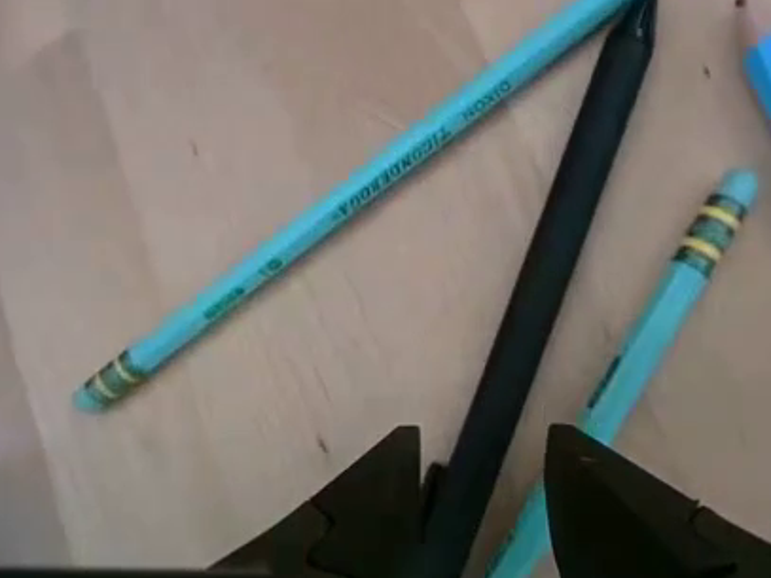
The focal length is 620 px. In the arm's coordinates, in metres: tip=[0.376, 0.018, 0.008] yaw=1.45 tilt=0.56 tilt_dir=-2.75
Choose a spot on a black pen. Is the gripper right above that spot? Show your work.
Black pen: pixel (548, 283)
Going straight down, the gripper lands at: (498, 450)
Gap right in the image ~ 0.011 m
Gap up in the image ~ 0.033 m
Image right, in the arm's axes = (cos(yaw), sin(yaw)) = (cos(1.45), sin(1.45)) = (0.121, 0.993)
Image up, in the arm's axes = (-sin(yaw), cos(yaw)) = (-0.993, 0.121)
Move = gap right * image right + gap up * image up = 0.011 * (0.121, 0.993) + 0.033 * (-0.993, 0.121) = (-0.031, 0.015) m
Goal = tip + move = (0.376, 0.018) + (-0.031, 0.015) = (0.345, 0.033) m
Length of the move = sqrt((-0.031)**2 + 0.015**2) = 0.034 m
Lined up (within 0.02 m)? 0.034 >= 0.02, so no
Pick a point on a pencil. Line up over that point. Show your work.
Pencil: pixel (650, 323)
Going straight down, the gripper lands at: (498, 450)
Gap right in the image ~ 0.029 m
Gap up in the image ~ 0.024 m
Image right, in the arm's axes = (cos(yaw), sin(yaw)) = (cos(1.45), sin(1.45)) = (0.121, 0.993)
Image up, in the arm's axes = (-sin(yaw), cos(yaw)) = (-0.993, 0.121)
Move = gap right * image right + gap up * image up = 0.029 * (0.121, 0.993) + 0.024 * (-0.993, 0.121) = (-0.020, 0.032) m
Goal = tip + move = (0.376, 0.018) + (-0.020, 0.032) = (0.356, 0.050) m
Length of the move = sqrt((-0.020)**2 + 0.032**2) = 0.038 m
Lined up before moving (within 0.02 m)? 0.038 >= 0.02, so no
